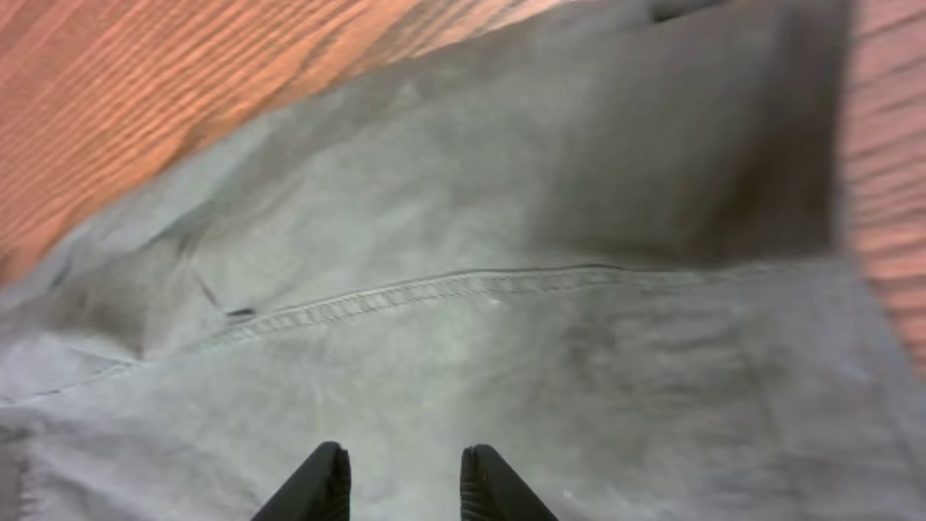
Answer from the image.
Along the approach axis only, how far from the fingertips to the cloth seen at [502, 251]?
9.6 cm
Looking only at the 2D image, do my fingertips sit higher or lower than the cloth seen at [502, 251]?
lower
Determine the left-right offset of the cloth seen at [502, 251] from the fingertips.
right 3.3 cm
